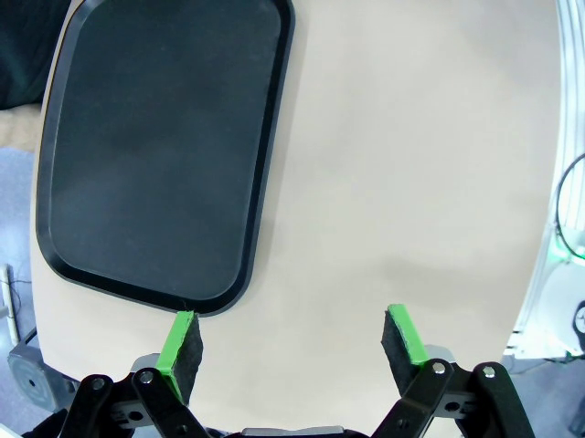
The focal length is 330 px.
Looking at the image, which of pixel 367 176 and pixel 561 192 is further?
pixel 561 192

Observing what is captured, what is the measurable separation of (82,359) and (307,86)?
0.422 metres

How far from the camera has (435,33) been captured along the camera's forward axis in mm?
270

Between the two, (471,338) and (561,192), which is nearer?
(471,338)

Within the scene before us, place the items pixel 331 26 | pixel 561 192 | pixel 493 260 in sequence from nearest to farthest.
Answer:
pixel 331 26 → pixel 493 260 → pixel 561 192

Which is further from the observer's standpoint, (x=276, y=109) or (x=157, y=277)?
(x=157, y=277)

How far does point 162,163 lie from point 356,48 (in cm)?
21.7

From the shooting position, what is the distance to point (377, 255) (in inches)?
12.13

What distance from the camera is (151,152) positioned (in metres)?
0.300

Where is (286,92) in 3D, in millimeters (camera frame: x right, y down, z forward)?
(-5, -122, 289)

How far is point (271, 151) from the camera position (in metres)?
0.290

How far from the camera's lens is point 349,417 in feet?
1.115

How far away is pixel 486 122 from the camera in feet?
0.925

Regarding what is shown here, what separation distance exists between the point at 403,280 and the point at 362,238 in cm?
6.1

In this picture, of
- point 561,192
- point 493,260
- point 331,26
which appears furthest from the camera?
point 561,192

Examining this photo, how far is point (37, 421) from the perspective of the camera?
4.683 ft

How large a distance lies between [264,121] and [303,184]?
0.224 feet

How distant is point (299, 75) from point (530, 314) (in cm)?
52.0

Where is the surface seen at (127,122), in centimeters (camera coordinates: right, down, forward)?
(-16.6, -10.4, 29.7)

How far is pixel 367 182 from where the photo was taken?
298 millimetres

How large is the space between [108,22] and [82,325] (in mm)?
359

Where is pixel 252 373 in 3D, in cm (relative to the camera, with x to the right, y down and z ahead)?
(-4.2, 16.2, 33.5)

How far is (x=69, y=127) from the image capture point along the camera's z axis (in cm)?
30.0
